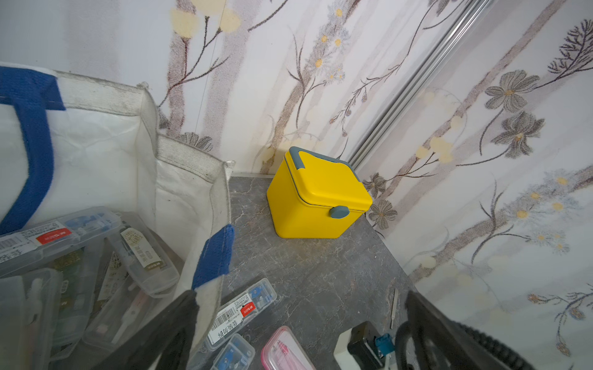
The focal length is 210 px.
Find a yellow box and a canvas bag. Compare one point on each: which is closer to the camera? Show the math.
Yellow box: at (318, 195), depth ≈ 40.3 cm
Canvas bag: at (122, 167), depth ≈ 25.0 cm
Depths: 25.0 < 40.3
Answer: canvas bag
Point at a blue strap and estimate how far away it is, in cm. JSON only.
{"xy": [217, 252], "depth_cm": 15.4}
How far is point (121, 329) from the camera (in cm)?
23.0
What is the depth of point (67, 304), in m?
0.21
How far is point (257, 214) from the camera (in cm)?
48.7
